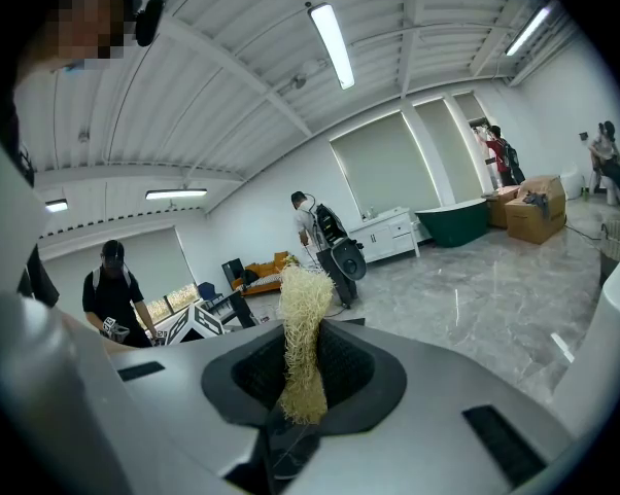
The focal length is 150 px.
Tell me the distance from the viewpoint to the point at 305,258. (Unit: metres) Answer: roughly 3.36 m
The point at 180,219 — depth? (Unit: metres) Answer: roughly 3.58 m
Distance from camera: which is greater, the point at 370,218 or the point at 399,295? Answer: the point at 370,218
Can you tell how far the point at 266,161 is from the camera? (Unit: metres) Answer: roughly 2.99 m
I need the actual distance from the point at 399,295 to the point at 312,119, not the on-screen one. (Unit: metres) Answer: roughly 3.08 m
